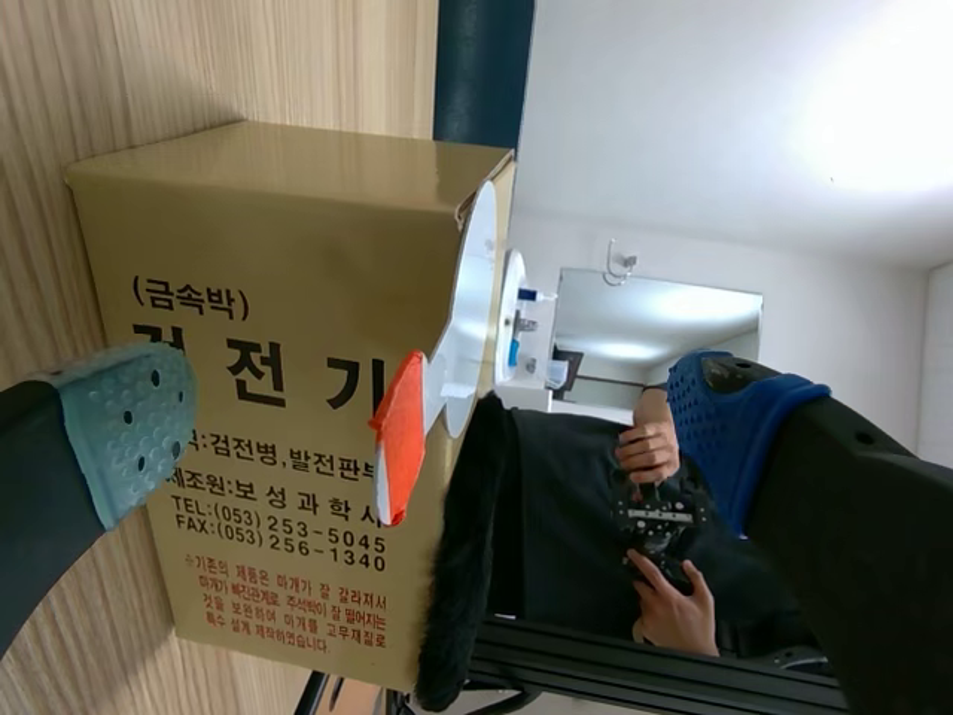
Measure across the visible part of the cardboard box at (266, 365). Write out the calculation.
Physical size: about 19.1 cm
Edges: (231, 647), (296, 128)
Size in the image = sqrt((296 - 231)^2 + (647 - 128)^2) = 523 px
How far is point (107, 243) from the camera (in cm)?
14.8
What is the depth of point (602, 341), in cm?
302.9
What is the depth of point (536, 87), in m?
1.760
